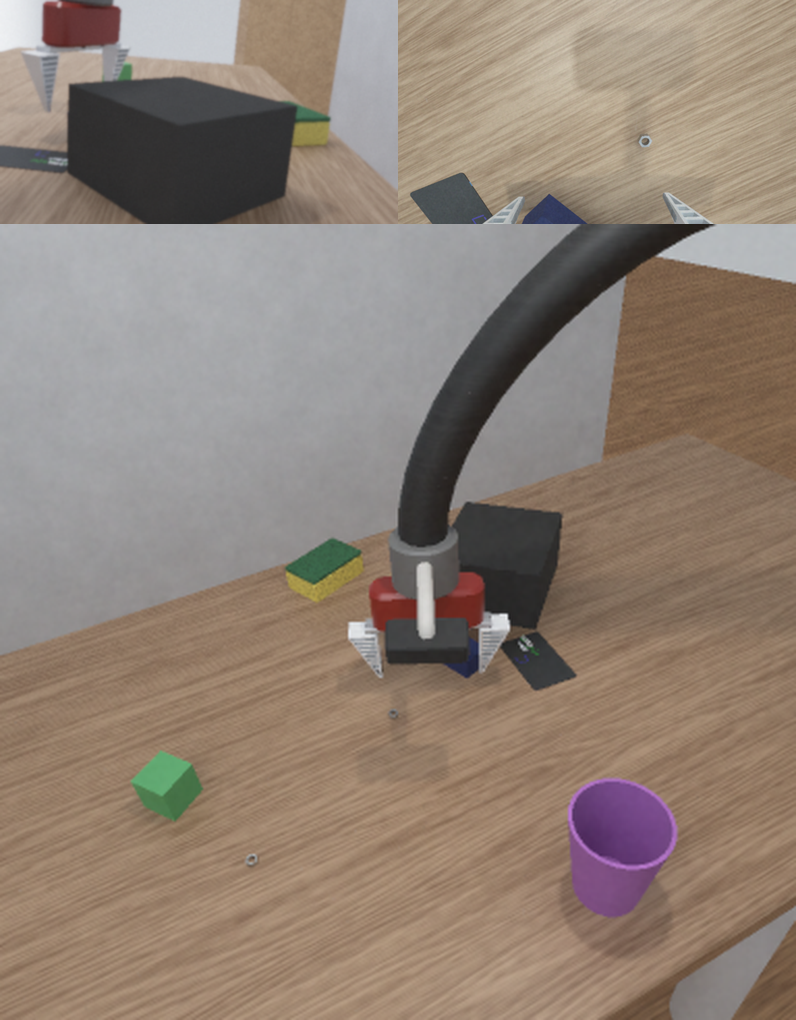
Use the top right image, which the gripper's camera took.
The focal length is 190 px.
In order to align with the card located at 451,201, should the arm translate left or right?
left
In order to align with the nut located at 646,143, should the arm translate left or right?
right
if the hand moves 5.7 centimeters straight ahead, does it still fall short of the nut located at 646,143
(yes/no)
no
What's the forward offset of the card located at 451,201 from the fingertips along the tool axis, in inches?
approximately 0.9 inches
